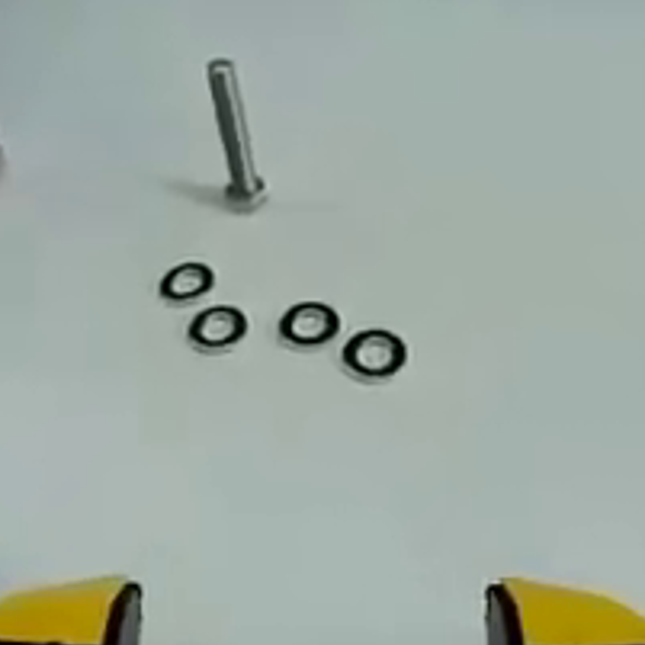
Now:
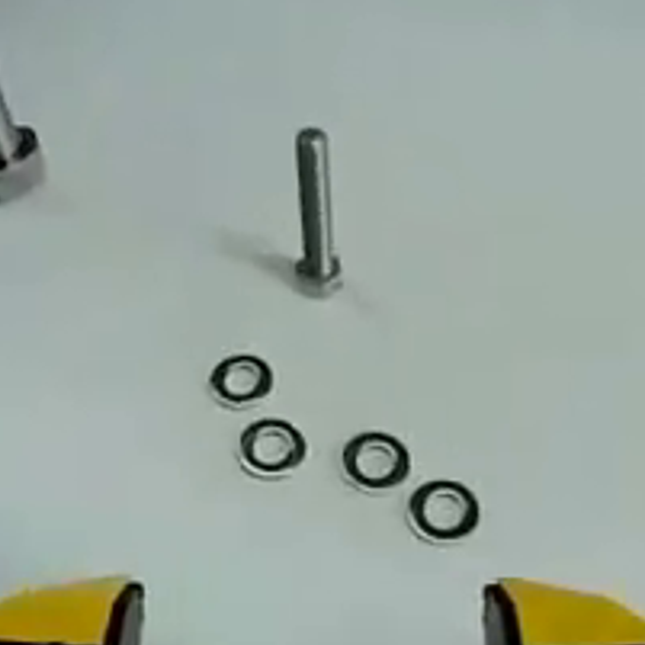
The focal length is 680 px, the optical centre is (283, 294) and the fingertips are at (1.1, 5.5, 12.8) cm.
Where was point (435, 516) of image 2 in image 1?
[367, 359]
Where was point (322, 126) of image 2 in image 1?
[231, 57]
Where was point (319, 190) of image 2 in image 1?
[234, 114]
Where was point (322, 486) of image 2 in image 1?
[263, 351]
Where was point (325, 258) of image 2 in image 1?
[249, 177]
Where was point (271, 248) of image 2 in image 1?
[203, 181]
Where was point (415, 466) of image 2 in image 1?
[345, 324]
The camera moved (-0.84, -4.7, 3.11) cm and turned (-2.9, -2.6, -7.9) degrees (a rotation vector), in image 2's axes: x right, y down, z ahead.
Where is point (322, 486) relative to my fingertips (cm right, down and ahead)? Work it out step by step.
Match in image 1: (263, 351)
Lens distortion: small
Without the rotation = (263, 351) rotated by (2.9, 2.6, 7.9) degrees = (289, 315)
Shift in y = 315 − 486 = -171 px
Pixels from centre = 315 − 294 = 21 px
Depth = (focal length × move down − pixels from centre × move ahead) ÷ shift = (680 × (-4.7) − 21 × 3.11) ÷ (-171) = (-3196 − 65.31) ÷ (-171) = -3261.31 ÷ (-171) = 19.1 cm
Right of the camera ≈ 1.1 cm
Down from the camera ≈ 5.6 cm
Offset = (right, down, depth) − fingertips = (1.1, 5.6, 19.1) − (1.1, 5.5, 12.8) = (0.0, 0.1, 6.3) cm
Between the fingers? no
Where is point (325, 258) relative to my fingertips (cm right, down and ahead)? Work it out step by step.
Match in image 1: (249, 177)
Lens distortion: small
Without the rotation = (249, 177) rotated by (2.9, 2.6, 7.9) degrees = (299, 140)
Shift in y = 140 − 258 = -118 px
Pixels from centre = 140 − 294 = -154 px
Depth = (focal length × move down − pixels from centre × move ahead) ÷ shift = (680 × (-4.7) − (-154) × 3.11) ÷ (-118) = (-3196 − (-478.94)) ÷ (-118) = -2717.06 ÷ (-118) = 23.0 cm
Right of the camera = (x − centre x) × depth ÷ focal length = (325 − 283) × 23.0 ÷ 680 = 1.4 cm
Down from the camera = (y − centre y) × depth ÷ focal length = (258 − 294) × 23.0 ÷ 680 = -1.2 cm
Offset = (right, down, depth) − fingertips = (1.4, -1.2, 23.0) − (1.1, 5.5, 12.8) = (0.3, -6.7, 10.2) cm
Between the fingers? no
